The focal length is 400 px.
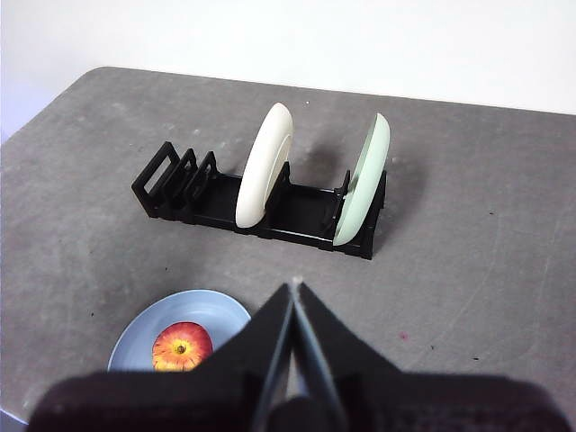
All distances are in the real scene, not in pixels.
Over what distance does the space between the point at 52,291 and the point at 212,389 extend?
2.294 feet

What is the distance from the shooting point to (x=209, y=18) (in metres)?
0.882

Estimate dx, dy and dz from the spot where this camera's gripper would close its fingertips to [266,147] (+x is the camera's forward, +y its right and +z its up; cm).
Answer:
(39.4, -3.7, 11.4)

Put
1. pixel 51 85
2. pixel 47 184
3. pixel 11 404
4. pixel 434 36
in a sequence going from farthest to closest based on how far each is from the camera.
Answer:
pixel 51 85 > pixel 47 184 > pixel 434 36 > pixel 11 404

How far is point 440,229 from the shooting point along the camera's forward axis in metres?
0.638

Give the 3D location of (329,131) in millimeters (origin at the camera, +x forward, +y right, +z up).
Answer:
(815, 70, 167)

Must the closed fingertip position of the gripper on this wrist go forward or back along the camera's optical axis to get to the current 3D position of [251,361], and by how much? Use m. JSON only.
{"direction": "back", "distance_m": 0.052}

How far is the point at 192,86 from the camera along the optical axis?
3.198 feet

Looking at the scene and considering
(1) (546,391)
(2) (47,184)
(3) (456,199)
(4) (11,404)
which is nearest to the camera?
(1) (546,391)

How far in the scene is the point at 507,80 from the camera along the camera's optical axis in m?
0.765

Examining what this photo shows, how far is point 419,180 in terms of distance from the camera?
2.314ft

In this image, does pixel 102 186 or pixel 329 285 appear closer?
pixel 329 285

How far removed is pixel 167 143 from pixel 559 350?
0.686 metres

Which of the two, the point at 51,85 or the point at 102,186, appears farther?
the point at 51,85

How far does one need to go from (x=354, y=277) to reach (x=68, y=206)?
540mm

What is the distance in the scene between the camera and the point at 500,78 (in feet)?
2.514

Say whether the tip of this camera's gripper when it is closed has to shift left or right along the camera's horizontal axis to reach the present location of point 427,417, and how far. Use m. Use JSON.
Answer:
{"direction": "right", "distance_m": 0.017}

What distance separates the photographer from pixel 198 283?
625 mm

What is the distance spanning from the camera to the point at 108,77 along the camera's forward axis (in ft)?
3.412

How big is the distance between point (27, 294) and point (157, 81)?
1.938 ft

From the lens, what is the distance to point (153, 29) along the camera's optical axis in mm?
951

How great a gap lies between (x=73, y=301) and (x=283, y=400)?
0.626 meters

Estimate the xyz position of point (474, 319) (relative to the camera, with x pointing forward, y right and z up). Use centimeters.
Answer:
(54.0, 23.8, -14.0)

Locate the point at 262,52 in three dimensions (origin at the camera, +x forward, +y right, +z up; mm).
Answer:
(899, -73, 359)

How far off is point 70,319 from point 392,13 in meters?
0.745

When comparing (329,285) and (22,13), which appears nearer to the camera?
(329,285)

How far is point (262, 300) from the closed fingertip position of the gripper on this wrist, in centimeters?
47.5
